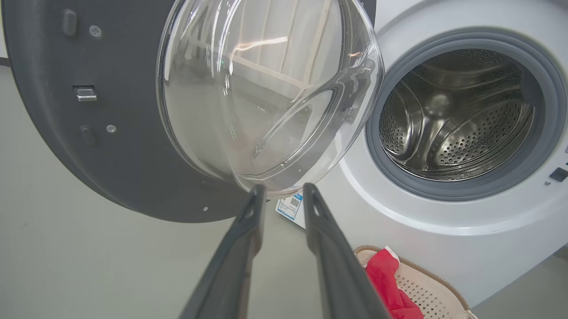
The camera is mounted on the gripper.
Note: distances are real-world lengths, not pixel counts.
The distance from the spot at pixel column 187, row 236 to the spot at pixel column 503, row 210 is 793 mm.
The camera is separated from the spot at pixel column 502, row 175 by 435 mm.
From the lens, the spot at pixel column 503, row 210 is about 455 mm away.
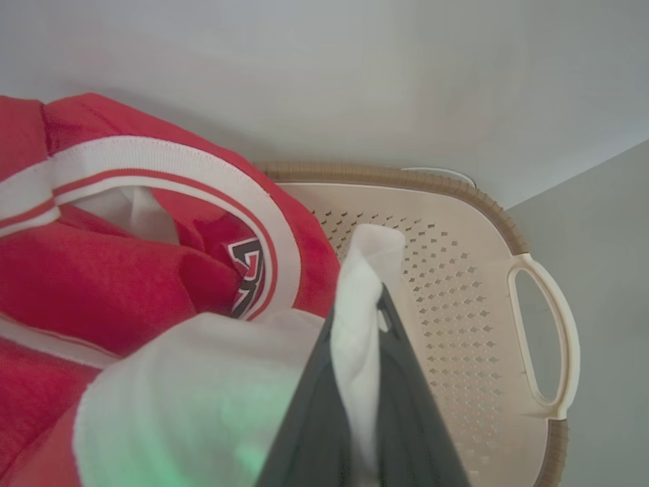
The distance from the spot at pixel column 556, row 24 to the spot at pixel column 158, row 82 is 183 mm.
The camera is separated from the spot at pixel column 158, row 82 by 172 mm.
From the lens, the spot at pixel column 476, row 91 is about 167 mm away.
